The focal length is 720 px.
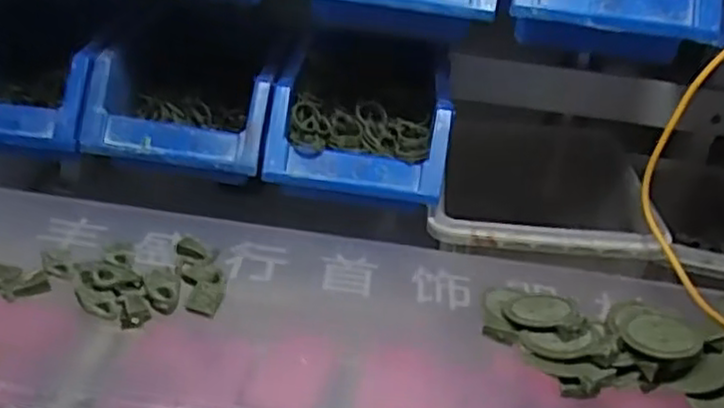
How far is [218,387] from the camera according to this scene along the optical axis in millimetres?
460

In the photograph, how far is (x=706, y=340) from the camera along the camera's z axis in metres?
0.381

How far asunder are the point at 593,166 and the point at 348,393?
1.068 ft

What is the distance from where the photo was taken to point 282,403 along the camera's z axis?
467 millimetres

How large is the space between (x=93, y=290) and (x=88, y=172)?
1.221ft

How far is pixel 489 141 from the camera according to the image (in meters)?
0.666

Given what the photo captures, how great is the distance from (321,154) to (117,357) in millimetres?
204

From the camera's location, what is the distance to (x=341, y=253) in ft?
1.524

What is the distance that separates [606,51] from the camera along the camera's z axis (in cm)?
60.8

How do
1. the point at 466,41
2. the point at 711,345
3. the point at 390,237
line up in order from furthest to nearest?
the point at 390,237 > the point at 466,41 > the point at 711,345

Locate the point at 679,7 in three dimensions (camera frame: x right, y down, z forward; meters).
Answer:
(0.188, -0.116, 0.424)

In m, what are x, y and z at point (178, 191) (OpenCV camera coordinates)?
(-0.188, -0.013, 0.732)

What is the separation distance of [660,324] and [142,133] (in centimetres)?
34.8

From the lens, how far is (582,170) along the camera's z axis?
26.05 inches

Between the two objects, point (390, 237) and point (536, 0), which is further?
point (390, 237)

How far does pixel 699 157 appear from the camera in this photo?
636 millimetres

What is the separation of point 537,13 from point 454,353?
23.3 centimetres

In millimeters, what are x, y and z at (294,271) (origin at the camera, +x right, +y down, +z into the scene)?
(-42, 42, 444)

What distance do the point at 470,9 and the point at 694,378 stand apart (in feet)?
0.787

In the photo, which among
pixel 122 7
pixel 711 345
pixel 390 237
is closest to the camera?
pixel 711 345

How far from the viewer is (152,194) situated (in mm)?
733

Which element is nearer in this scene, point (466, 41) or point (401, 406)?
point (401, 406)

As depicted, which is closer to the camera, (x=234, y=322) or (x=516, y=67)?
(x=234, y=322)
